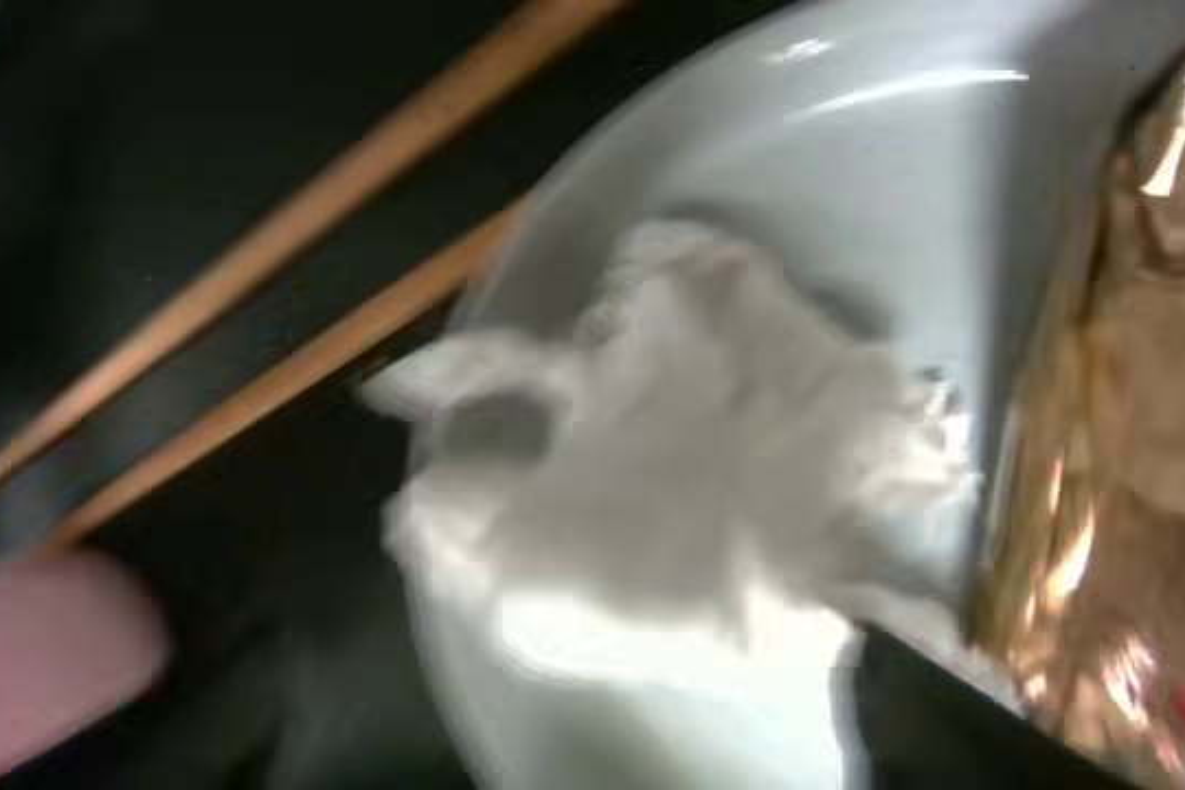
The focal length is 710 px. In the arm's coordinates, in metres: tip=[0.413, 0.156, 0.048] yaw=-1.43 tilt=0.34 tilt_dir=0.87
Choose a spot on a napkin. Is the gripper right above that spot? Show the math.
Napkin: at (683, 464)
Where the gripper would land: (622, 528)
Offset right in the image ~ 0.012 m
Offset up in the image ~ 0.013 m
Image right, in the arm's axes = (cos(yaw), sin(yaw)) = (cos(-1.43), sin(-1.43)) = (0.140, -0.990)
Image up, in the arm's axes = (-sin(yaw), cos(yaw)) = (0.990, 0.140)
Move = offset right * image right + offset up * image up = 0.012 * (0.140, -0.990) + 0.013 * (0.990, 0.140) = (0.015, -0.010) m
Goal = tip + move = (0.413, 0.156) + (0.015, -0.010) = (0.428, 0.146) m
Length of the move = sqrt(0.015**2 + (-0.010)**2) = 0.018 m
Lined up (within 0.02 m)? 0.018 < 0.02, so yes
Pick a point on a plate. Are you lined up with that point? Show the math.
Plate: at (859, 132)
Where the gripper would land: (622, 528)
Offset right in the image ~ 0.039 m
Offset up in the image ~ 0.072 m
Image right, in the arm's axes = (cos(yaw), sin(yaw)) = (cos(-1.43), sin(-1.43)) = (0.140, -0.990)
Image up, in the arm's axes = (-sin(yaw), cos(yaw)) = (0.990, 0.140)
Move = offset right * image right + offset up * image up = 0.039 * (0.140, -0.990) + 0.072 * (0.990, 0.140) = (0.077, -0.029) m
Goal = tip + move = (0.413, 0.156) + (0.077, -0.029) = (0.490, 0.127) m
Length of the move = sqrt(0.077**2 + (-0.029)**2) = 0.082 m
Lined up (within 0.02 m)? 0.082 >= 0.02, so no
